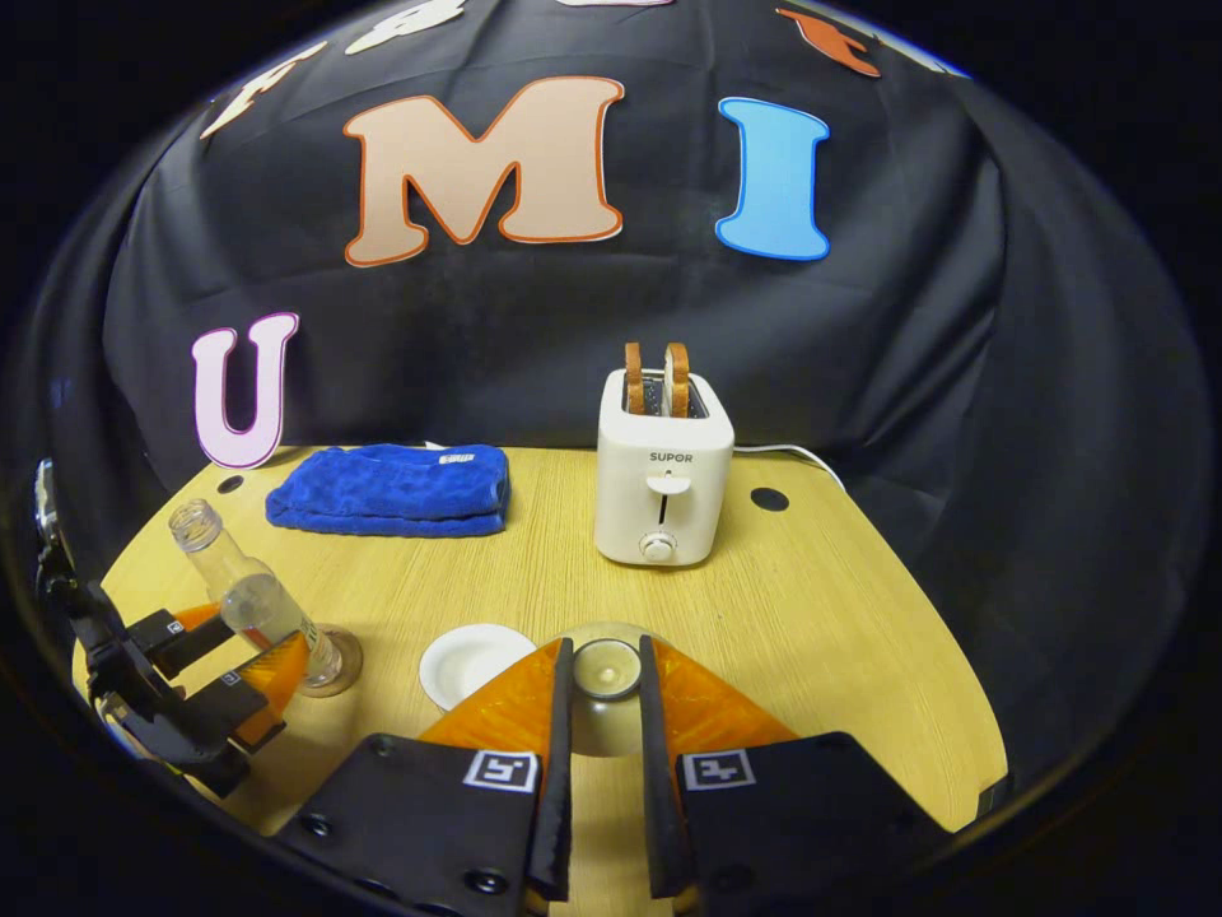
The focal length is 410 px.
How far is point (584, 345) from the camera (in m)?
0.56
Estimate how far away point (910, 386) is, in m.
0.52
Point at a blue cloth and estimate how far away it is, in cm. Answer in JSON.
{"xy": [378, 488], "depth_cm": 48.9}
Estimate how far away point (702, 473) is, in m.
0.35
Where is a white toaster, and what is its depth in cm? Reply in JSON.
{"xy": [661, 454], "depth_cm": 34.4}
